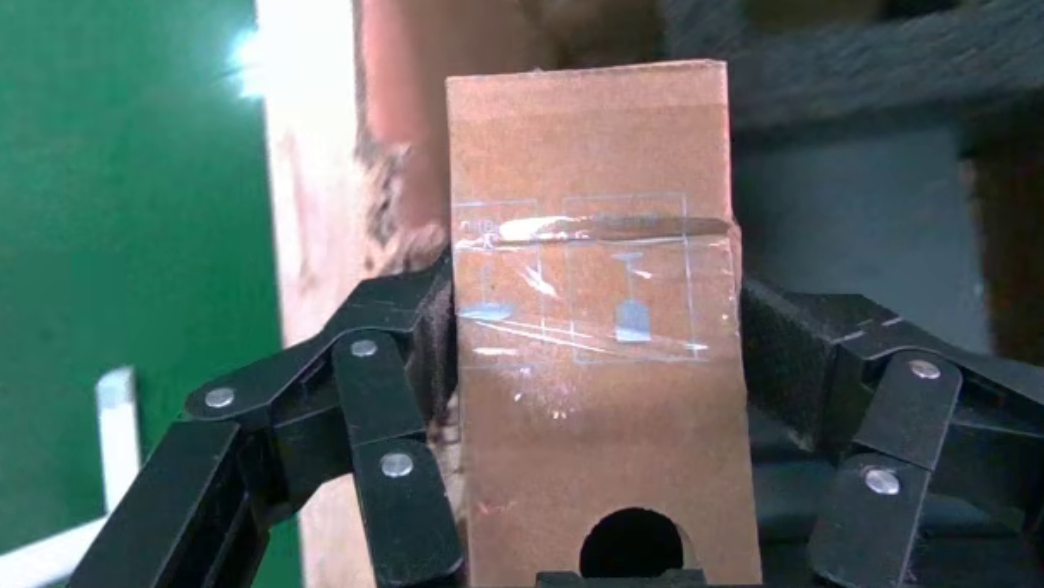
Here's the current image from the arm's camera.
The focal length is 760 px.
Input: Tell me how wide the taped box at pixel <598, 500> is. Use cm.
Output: A grasp on the taped box at pixel <598, 500> requires a jaw opening of about 5.2 cm.
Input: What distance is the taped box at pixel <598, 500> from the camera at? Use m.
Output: The taped box at pixel <598, 500> appears at a camera distance of 0.137 m.
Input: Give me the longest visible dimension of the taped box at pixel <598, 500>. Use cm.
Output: Based on the photo, the length of the taped box at pixel <598, 500> is estimated at 8.3 cm.
